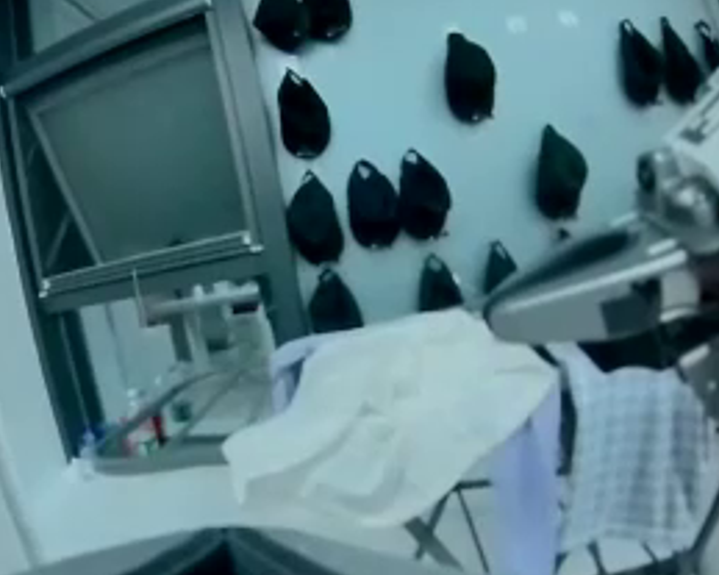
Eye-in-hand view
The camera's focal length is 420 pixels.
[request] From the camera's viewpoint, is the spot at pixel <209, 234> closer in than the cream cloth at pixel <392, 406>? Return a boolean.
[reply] false
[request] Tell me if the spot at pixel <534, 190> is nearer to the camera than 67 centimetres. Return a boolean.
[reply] false
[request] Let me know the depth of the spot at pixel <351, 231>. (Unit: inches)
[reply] 49.5
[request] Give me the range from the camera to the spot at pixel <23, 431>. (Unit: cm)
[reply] 100.7
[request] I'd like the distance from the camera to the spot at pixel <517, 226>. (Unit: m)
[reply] 1.276
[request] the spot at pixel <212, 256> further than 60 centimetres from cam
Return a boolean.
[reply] true
